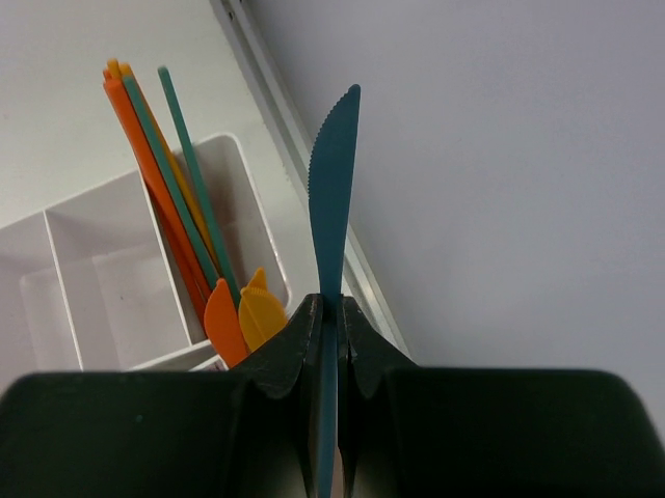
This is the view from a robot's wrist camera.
Estimate the true distance between the point at (x=404, y=365) and the white containers @ (x=105, y=260). Give it in inches.
Answer:
10.5 in
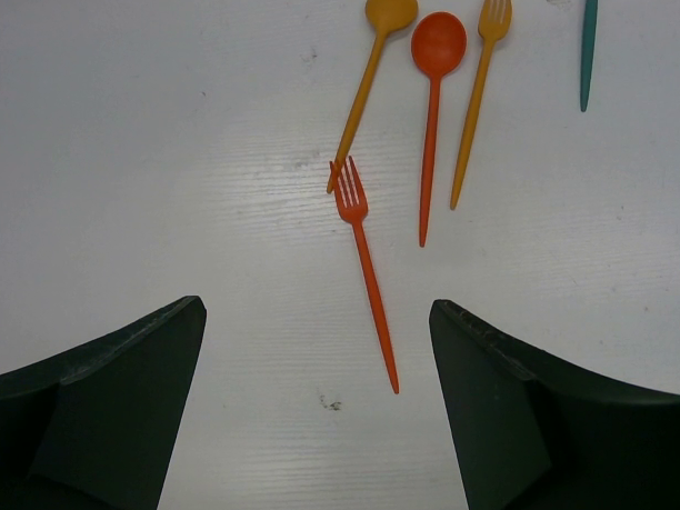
Estimate the true distance between the point at (x=158, y=246) and the red-orange fork @ (x=369, y=278). Give it in inches.
Answer:
6.6 in
